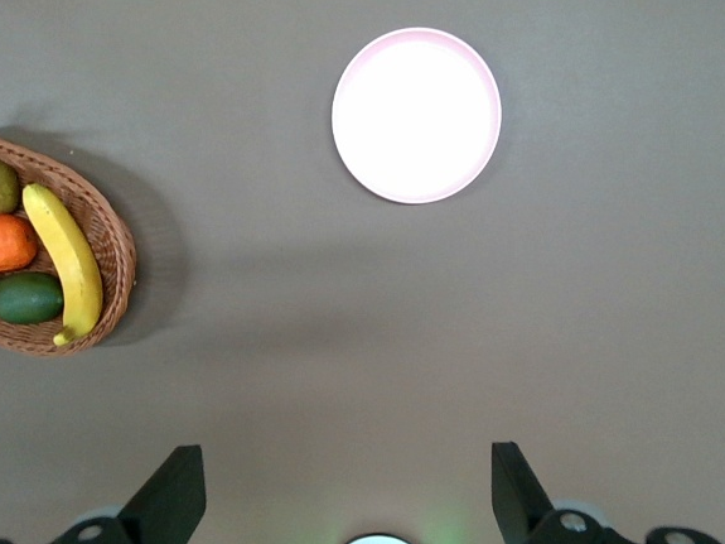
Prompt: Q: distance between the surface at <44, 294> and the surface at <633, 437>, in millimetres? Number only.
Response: 793

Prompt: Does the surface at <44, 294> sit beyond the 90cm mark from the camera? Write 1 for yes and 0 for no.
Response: 0

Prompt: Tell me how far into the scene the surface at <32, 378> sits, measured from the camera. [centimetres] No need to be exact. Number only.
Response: 70

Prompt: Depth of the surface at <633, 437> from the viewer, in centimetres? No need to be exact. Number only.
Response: 66

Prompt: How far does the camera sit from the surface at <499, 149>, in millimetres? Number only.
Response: 589

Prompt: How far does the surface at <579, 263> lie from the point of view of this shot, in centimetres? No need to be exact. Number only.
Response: 61

